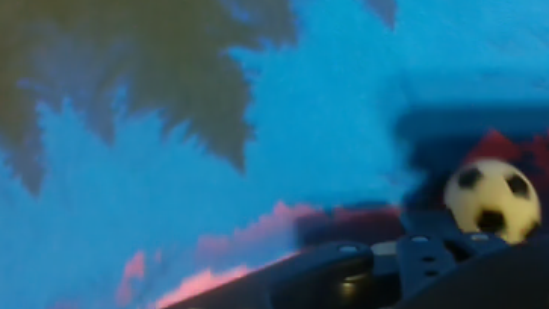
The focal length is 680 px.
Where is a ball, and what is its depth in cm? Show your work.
Pixel: (490, 196)
Edge pixels: (445, 186), (540, 211)
Size in the image = √((540 − 445)² + (211 − 186)²) = 98 px
Actual size ≈ 3.6 cm
Distance = focal length × actual size ÷ size in the image = 680 × 3.6 ÷ 98 = 25.0 cm
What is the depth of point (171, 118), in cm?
29.3
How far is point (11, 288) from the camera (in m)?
0.30
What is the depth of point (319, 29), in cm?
28.7
